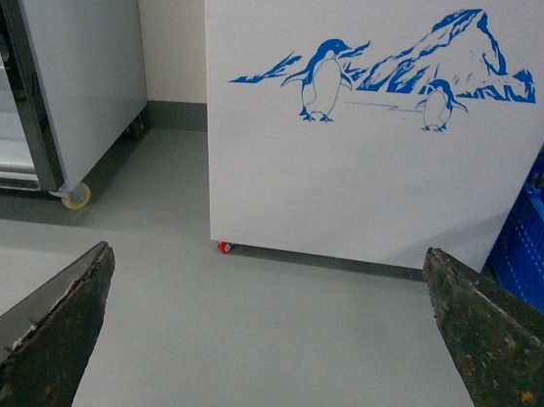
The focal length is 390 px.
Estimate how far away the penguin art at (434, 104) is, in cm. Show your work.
Physical size: about 5.4 cm
Opposite edges: (424, 91), (447, 121)
Apparent size = sqrt((447 - 424)^2 + (121 - 91)^2) = 38 px
Distance from the camera = focal length * physical size / apparent size = 390 * 5.4 / 38 = 55.4 cm
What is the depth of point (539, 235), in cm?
63.2
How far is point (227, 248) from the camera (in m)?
0.817
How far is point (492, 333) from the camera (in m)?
0.076
